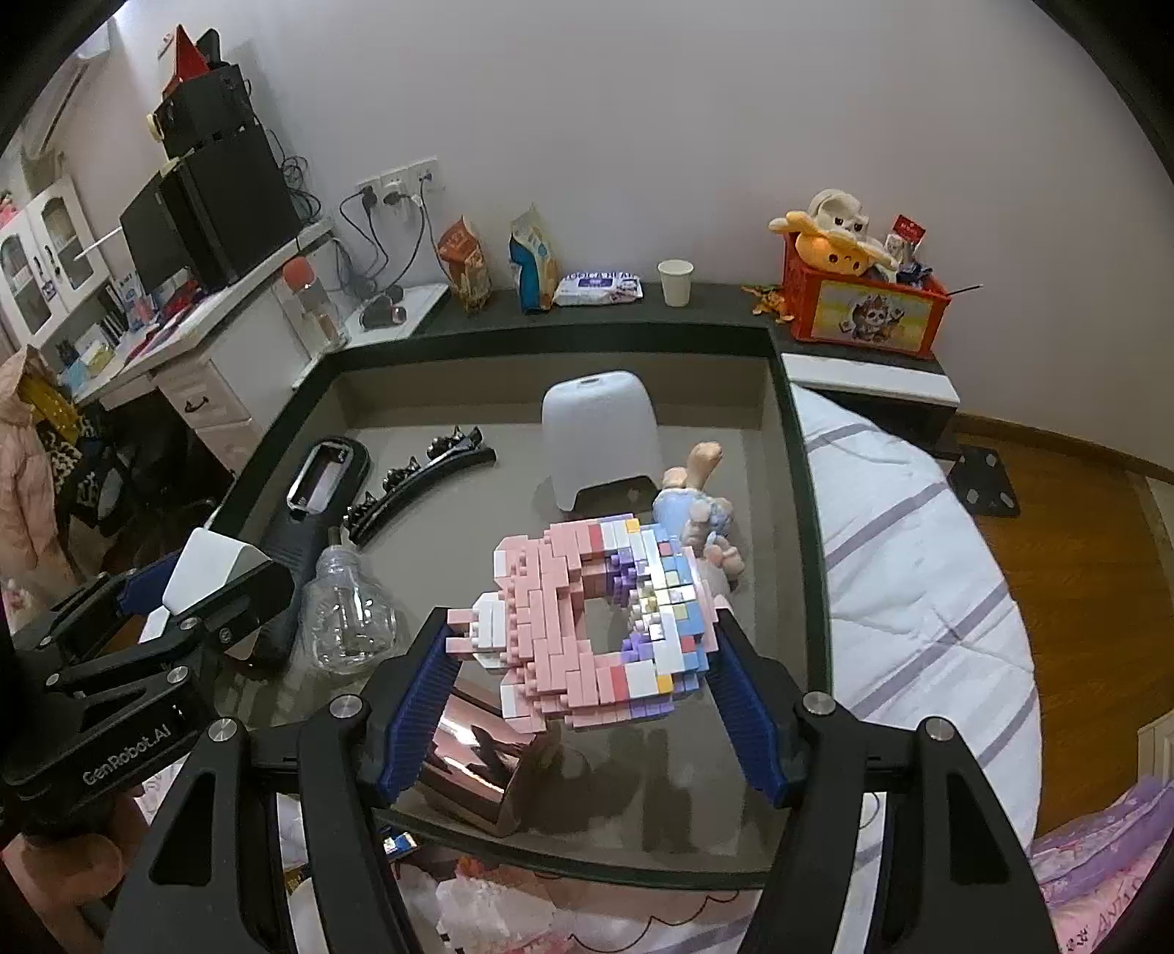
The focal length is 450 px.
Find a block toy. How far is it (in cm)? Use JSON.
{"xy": [523, 630], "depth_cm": 9.4}
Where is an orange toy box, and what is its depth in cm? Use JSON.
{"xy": [841, 310], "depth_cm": 69.4}
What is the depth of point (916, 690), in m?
0.14
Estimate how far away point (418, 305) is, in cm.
100.2
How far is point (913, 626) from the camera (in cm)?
15.4
